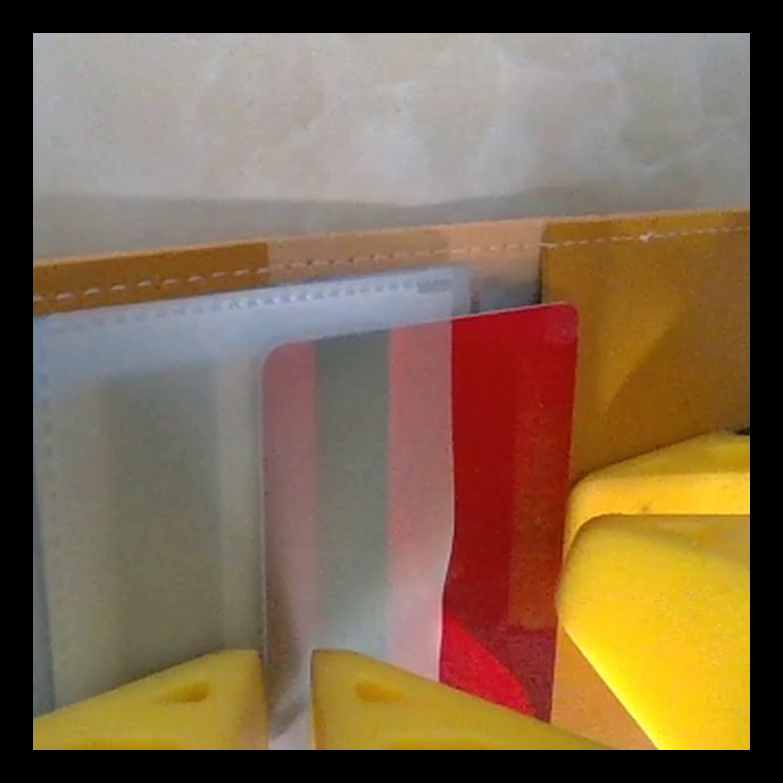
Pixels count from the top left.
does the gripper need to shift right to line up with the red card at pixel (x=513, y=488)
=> Yes
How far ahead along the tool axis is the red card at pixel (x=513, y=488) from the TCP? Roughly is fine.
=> 3 cm
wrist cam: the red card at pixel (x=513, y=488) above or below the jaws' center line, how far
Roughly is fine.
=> Up: 1 cm
